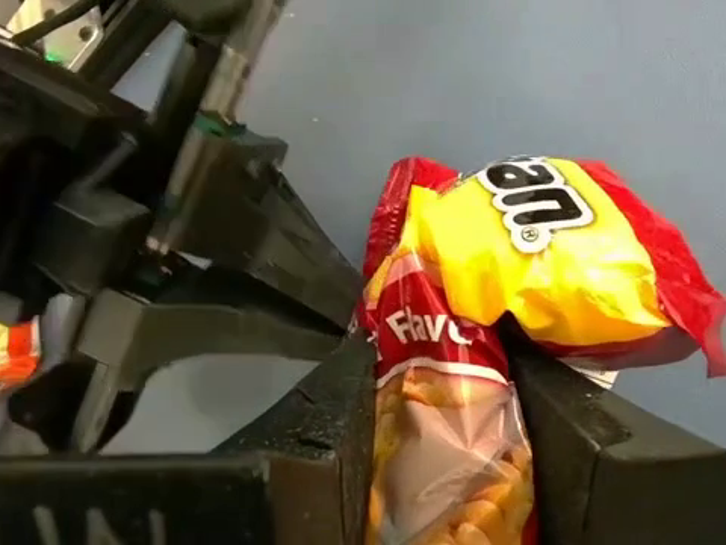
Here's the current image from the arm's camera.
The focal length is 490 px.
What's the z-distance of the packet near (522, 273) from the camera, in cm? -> 8.2 cm
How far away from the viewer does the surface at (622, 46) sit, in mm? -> 137 mm
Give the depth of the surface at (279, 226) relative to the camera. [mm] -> 131 mm
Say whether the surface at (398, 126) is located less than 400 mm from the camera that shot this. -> Yes
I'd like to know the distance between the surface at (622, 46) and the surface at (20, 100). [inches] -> 6.1 in
